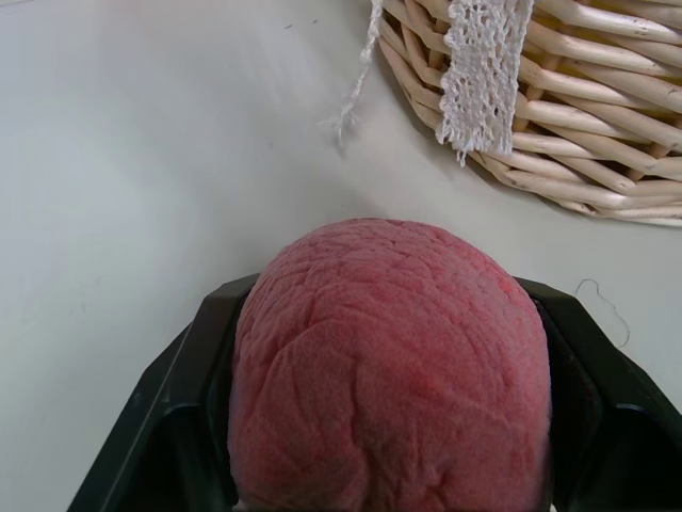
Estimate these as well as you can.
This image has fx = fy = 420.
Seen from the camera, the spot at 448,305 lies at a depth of 6.0 cm.
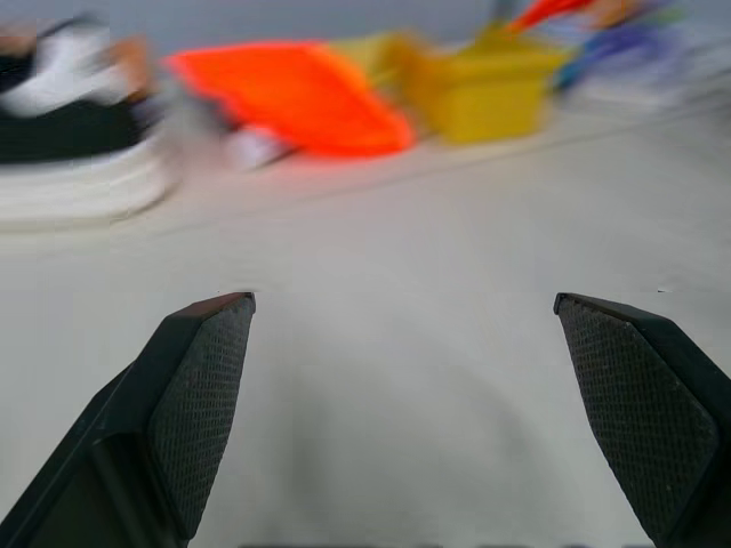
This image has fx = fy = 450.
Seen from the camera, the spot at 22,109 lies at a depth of 26.8 cm.
